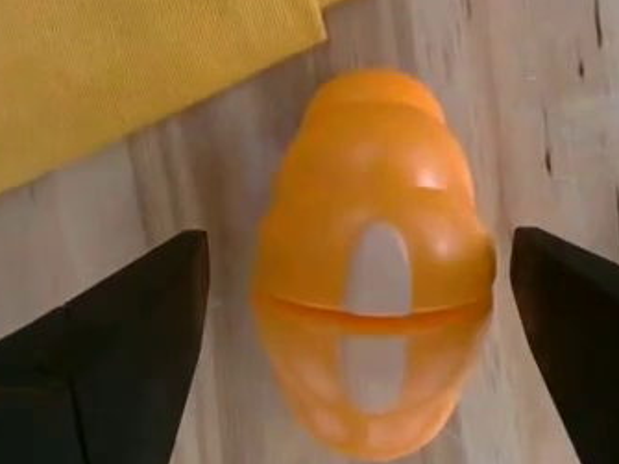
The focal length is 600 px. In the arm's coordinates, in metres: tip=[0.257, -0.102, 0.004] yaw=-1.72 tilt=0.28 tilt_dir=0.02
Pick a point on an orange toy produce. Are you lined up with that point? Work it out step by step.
Orange toy produce: at (376, 270)
Spot straight below the gripper: (369, 252)
Offset right in the picture: about 0.001 m
Offset up in the picture: about 0.002 m
Picture right, in the arm's axes = (cos(yaw), sin(yaw)) = (cos(-1.72), sin(-1.72)) = (-0.149, -0.989)
Picture up, in the arm's axes = (-sin(yaw), cos(yaw)) = (0.989, -0.149)
Move = offset right * picture right + offset up * picture up = 0.001 * (-0.149, -0.989) + 0.002 * (0.989, -0.149) = (0.002, -0.001) m
New position = tip + move = (0.257, -0.102) + (0.002, -0.001) = (0.259, -0.103) m
Length of the move = sqrt(0.002^2 + (-0.001)^2) = 0.002 m
Lined up (within 0.02 m)? 0.002 < 0.02, so yes
